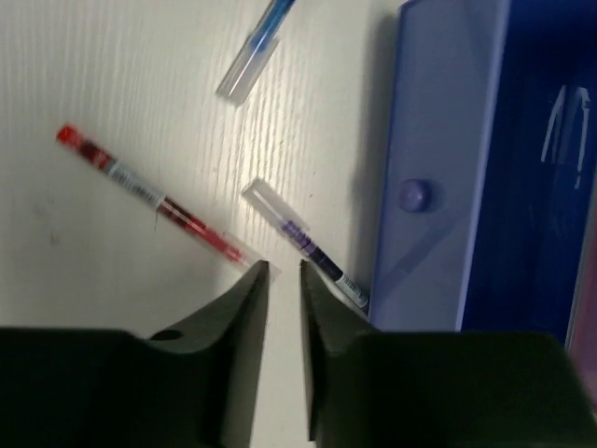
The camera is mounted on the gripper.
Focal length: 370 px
### If a marble started at the blue drawer at x=502, y=249 and rolled straight toward the left edge of the photo, would it cross the photo's centre line?
yes

### If y counts upward from the bottom of the image, does max(y of the red pen at x=230, y=247, y of the blue pen at x=259, y=46) equal the y of the red pen at x=230, y=247?
no

